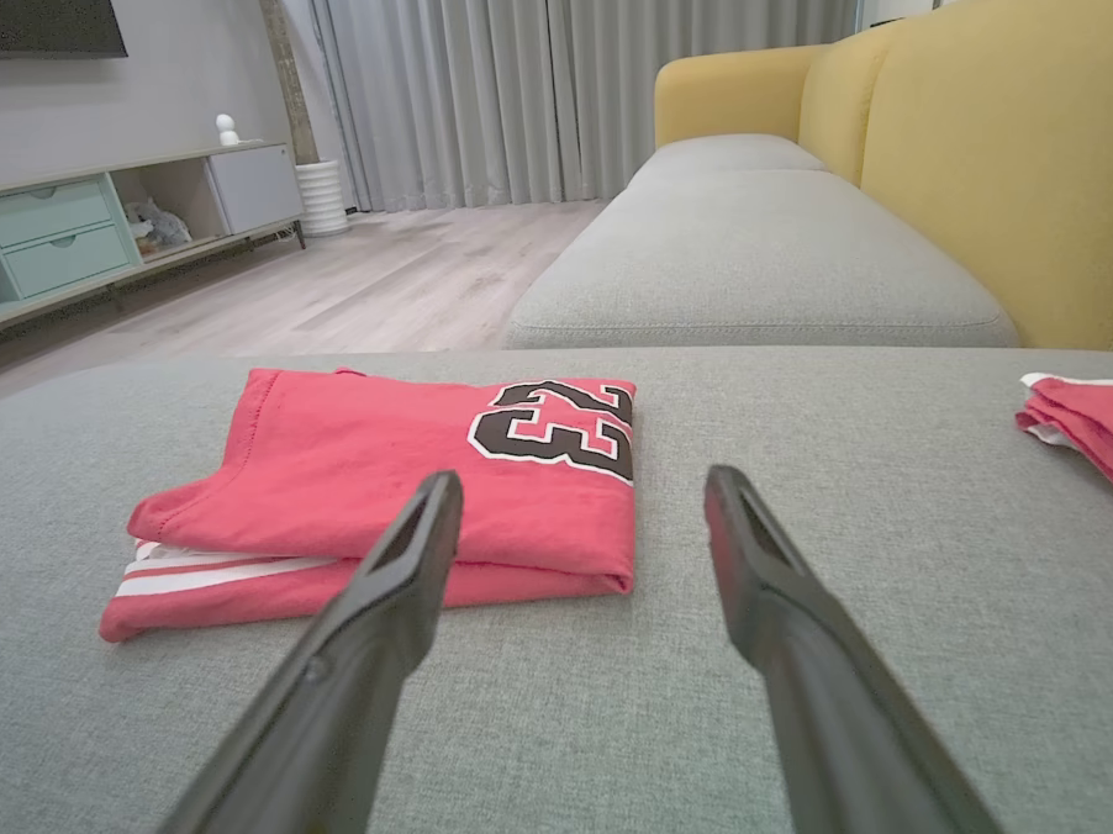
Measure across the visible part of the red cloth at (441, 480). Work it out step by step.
True span ≈ 21.2 cm
Endpoints: (134, 510), (632, 463)
Span in pixels = √((632 − 134)² + (510 − 463)²) = 500 px
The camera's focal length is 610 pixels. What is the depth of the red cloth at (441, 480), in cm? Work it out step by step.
Distance from the camera = focal length × true span / span in pixels = 610 × 21.2 / 500 = 25.9 cm
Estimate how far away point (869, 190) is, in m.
1.337
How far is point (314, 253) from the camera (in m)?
2.844
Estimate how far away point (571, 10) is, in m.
3.162
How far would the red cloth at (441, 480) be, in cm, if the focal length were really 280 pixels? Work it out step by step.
Distance from the camera = focal length × true span / span in pixels = 280 × 21.2 / 500 = 11.9 cm
